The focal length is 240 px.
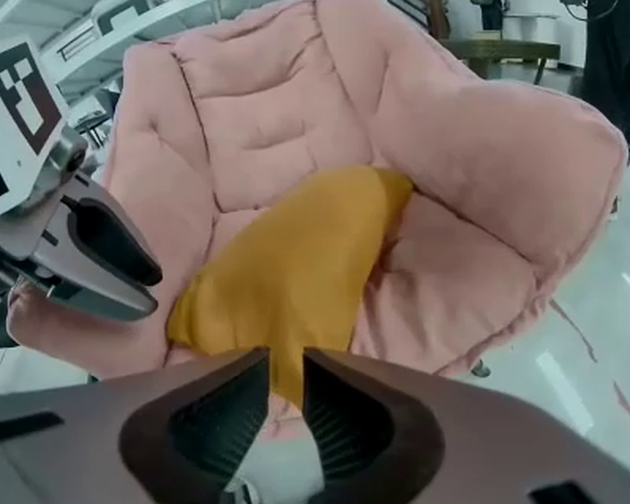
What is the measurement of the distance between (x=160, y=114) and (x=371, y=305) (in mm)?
507

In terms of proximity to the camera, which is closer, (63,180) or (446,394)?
(446,394)

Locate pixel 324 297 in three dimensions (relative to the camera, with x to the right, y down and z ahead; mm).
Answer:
(8, 39, 203)

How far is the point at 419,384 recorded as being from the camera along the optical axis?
76 mm

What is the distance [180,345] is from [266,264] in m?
0.13

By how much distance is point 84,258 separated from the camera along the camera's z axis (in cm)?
10.4

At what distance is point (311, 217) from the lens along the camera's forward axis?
24.5 centimetres

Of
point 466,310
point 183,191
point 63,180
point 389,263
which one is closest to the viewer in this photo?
point 63,180

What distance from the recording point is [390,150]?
406 millimetres

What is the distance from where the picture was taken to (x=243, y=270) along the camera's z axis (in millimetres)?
208

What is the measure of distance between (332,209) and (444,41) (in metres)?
1.02

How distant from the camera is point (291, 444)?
211 millimetres

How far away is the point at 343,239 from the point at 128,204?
11.06 inches

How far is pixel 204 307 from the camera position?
7.85 inches

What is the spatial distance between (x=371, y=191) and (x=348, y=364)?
24.0 cm

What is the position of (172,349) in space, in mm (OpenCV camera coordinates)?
(-149, 109, 222)

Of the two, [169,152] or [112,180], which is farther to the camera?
[169,152]

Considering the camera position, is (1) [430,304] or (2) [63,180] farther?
(1) [430,304]

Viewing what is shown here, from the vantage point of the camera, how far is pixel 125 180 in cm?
27.9

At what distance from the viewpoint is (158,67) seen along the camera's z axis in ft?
1.24

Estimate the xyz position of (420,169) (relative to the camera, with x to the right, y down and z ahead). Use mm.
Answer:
(160, -119, 336)

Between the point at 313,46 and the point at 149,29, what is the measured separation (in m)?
0.68

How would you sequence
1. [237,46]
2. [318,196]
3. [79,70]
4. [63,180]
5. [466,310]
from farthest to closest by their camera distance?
[79,70], [237,46], [318,196], [466,310], [63,180]
